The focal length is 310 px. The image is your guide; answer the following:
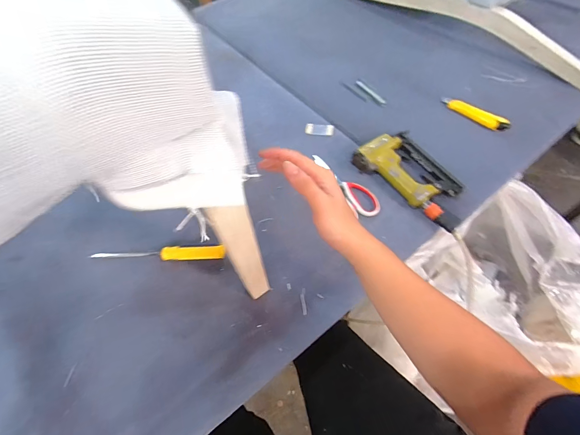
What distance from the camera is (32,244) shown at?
579mm

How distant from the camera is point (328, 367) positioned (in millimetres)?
635

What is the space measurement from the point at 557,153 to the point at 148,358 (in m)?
1.910

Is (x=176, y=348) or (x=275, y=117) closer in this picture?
(x=176, y=348)

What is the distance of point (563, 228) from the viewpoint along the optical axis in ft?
2.611

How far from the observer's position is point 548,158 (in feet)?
4.840

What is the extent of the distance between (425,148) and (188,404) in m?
0.712

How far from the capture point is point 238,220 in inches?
12.69

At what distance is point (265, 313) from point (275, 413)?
782mm

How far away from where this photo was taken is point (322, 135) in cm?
73.2

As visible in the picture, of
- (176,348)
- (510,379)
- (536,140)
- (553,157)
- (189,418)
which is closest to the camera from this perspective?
(510,379)

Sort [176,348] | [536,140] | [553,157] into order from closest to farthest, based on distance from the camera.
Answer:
[176,348]
[536,140]
[553,157]

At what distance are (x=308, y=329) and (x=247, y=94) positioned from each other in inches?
23.68

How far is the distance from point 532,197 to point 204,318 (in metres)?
0.812

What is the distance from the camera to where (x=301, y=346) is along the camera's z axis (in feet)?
1.620

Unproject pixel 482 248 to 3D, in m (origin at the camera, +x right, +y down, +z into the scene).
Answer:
(0.795, 0.130, 1.269)

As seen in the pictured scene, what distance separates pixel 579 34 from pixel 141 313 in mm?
1451

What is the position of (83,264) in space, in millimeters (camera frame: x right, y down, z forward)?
(-390, 89, 580)

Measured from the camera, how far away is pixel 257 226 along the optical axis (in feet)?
1.996

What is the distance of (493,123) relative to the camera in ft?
2.259

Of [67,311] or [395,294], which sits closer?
[395,294]

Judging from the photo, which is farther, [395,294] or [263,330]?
[263,330]

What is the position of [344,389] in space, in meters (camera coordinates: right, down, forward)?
(0.100, 0.316, 0.565)
